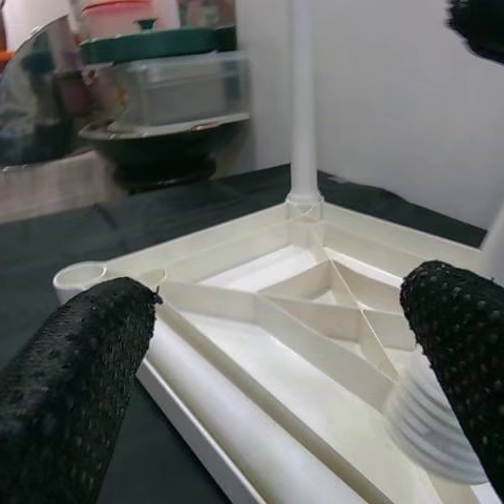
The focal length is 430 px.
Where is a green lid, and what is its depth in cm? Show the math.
Pixel: (185, 41)
Edge pixels: (82, 52), (215, 37)
Size in the image = √((215 − 82)² + (52 − 37)²) = 134 px
True size ≈ 28.3 cm
Distance from the camera = focal length × true size / size in the image = 430 × 28.3 / 134 = 90.8 cm
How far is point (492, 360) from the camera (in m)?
0.071
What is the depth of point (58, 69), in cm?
113.5
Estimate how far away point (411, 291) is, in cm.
10.1
